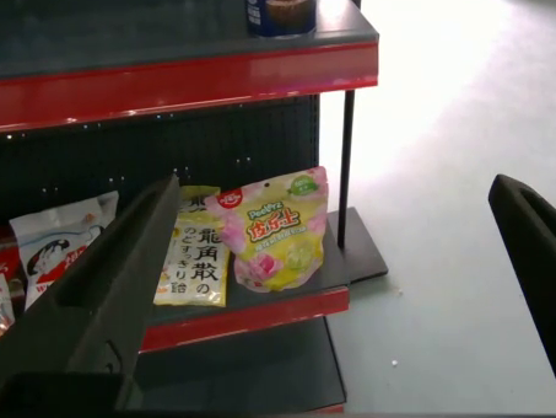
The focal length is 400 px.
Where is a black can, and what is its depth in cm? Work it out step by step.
Position in the image: (282, 17)
Edges: (247, 9), (316, 9)
Size in the image = 316 - 247 = 69 px
True size ≈ 6.0 cm
Depth = focal length × true size / size in the image = 400 × 6.0 / 69 = 34.8 cm
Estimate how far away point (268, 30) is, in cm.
35.1
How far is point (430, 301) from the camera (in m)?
1.327
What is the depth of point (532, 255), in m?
0.103
